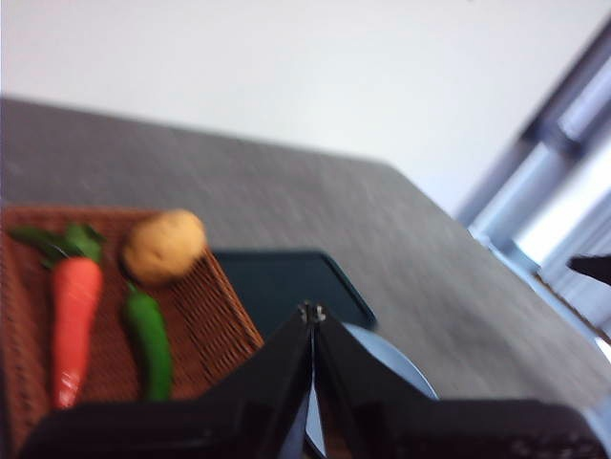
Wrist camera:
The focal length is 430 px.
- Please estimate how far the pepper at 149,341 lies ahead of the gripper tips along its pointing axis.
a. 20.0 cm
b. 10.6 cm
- a.
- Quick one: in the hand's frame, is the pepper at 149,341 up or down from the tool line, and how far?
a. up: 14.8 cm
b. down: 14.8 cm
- b.
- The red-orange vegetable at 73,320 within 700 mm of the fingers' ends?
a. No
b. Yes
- b.
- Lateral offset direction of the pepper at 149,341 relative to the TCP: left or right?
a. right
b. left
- b.
